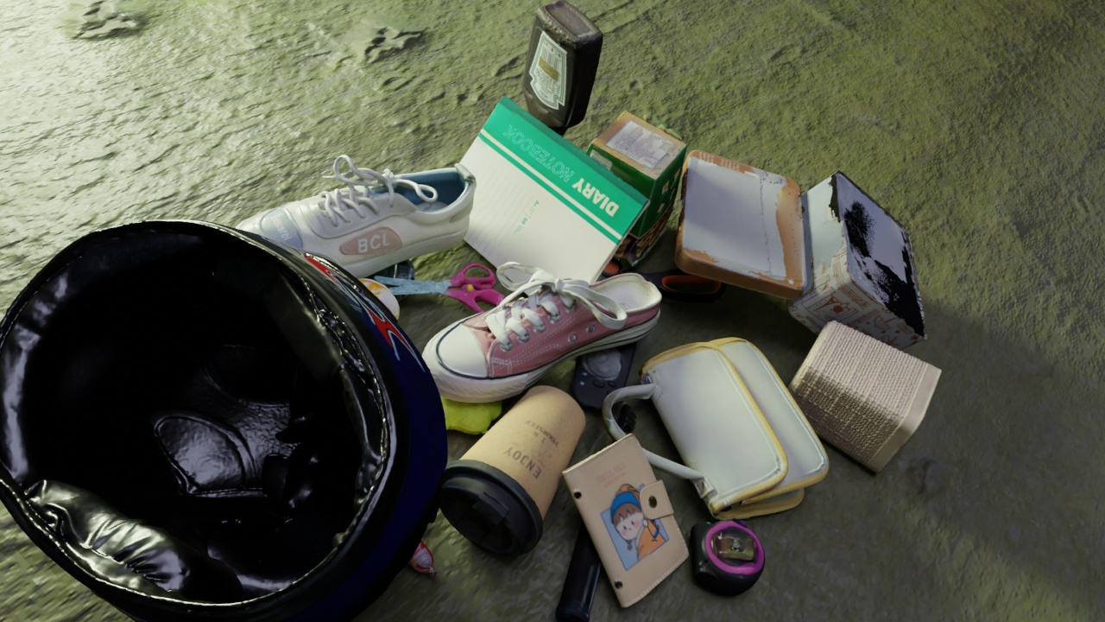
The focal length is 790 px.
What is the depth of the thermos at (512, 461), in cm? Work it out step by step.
Opposite edges: (551, 386), (484, 550)
Real span across the view: about 14.4 cm
Span in the image = sqrt((551 - 484)^2 + (550 - 386)^2) = 177 px
Distance from the camera = focal length * real span / span in the image = 790 * 14.4 / 177 = 64.3 cm
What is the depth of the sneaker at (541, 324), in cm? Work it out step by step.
Opposite edges: (436, 384), (656, 286)
Real span across the view: about 21.6 cm
Span in the image = sqrt((656 - 436)^2 + (384 - 286)^2) = 241 px
Distance from the camera = focal length * real span / span in the image = 790 * 21.6 / 241 = 70.8 cm
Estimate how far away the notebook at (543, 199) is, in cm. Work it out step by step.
Opposite edges: (462, 157), (610, 260)
Real span across the view: about 18.5 cm
Span in the image = sqrt((610 - 462)^2 + (260 - 157)^2) = 180 px
Distance from the camera = focal length * real span / span in the image = 790 * 18.5 / 180 = 81.2 cm
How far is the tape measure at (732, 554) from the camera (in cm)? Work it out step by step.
Opposite edges: (727, 520), (727, 596)
Real span across the view: about 6.2 cm
Span in the image = 596 - 520 = 76 px
Distance from the camera = focal length * real span / span in the image = 790 * 6.2 / 76 = 64.4 cm
